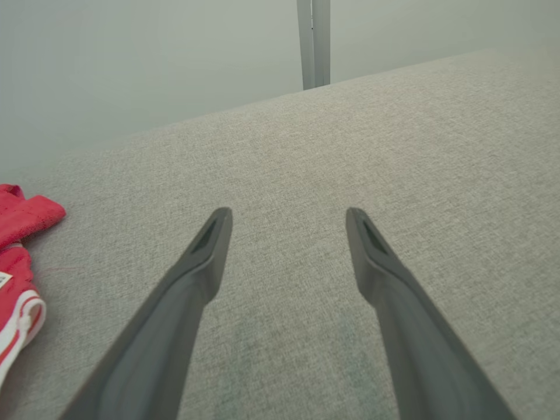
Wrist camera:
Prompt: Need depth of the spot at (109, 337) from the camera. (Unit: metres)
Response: Approx. 0.141 metres.

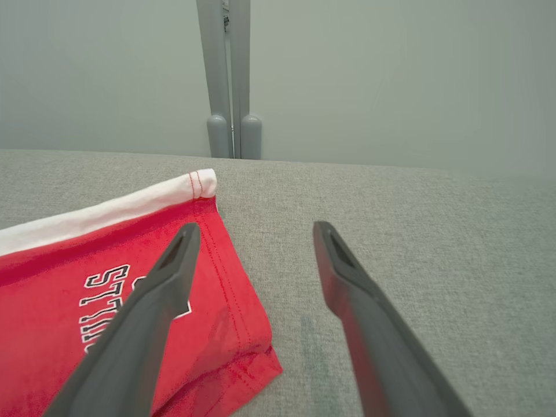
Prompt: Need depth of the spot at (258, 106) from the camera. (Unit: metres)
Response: Approx. 0.535 metres.

